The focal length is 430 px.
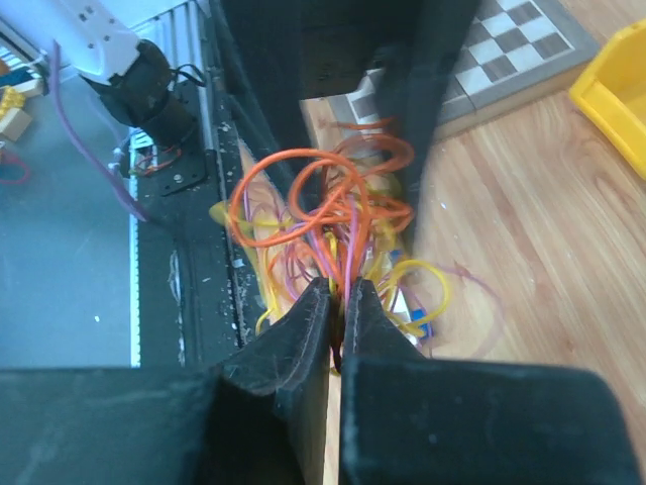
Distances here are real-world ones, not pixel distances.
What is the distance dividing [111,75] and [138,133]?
7.50 inches

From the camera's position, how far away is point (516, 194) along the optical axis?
422mm

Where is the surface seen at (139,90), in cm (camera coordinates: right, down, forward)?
(-21.0, -17.5, 51.1)

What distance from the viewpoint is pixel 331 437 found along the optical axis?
53 mm

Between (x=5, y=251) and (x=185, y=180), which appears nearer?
(x=185, y=180)

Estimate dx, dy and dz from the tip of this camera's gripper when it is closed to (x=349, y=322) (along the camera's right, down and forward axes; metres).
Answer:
(0.002, 0.002, -0.046)

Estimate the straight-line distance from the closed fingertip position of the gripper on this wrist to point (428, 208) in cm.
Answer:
32.4

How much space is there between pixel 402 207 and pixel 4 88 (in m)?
0.894

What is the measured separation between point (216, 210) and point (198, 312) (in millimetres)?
130

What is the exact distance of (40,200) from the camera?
0.673m

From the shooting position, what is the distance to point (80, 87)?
0.767 metres

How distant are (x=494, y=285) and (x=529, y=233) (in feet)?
0.203

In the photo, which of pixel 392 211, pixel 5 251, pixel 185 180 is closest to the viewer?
pixel 392 211

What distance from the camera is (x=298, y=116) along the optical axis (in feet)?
0.444

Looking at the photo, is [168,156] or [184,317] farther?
[168,156]

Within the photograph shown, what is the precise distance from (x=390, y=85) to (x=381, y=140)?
0.73 inches

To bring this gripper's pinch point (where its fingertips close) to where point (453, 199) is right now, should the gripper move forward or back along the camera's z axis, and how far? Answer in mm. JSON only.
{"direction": "forward", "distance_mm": 295}

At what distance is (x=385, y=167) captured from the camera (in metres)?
0.152

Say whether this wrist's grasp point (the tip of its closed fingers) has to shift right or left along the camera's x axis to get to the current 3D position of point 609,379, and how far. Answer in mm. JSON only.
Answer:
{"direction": "right", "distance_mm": 226}

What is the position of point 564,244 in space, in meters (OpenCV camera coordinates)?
(0.225, 0.001, 0.386)

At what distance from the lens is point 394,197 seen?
0.158 m

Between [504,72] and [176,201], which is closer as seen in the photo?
[504,72]

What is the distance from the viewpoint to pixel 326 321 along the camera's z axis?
0.114 meters

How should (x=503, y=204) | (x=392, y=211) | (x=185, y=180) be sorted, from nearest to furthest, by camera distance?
(x=392, y=211)
(x=503, y=204)
(x=185, y=180)

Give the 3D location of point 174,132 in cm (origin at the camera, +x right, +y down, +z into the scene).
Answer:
(-19.8, -14.7, 59.2)

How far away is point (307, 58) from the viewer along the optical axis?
12.8cm
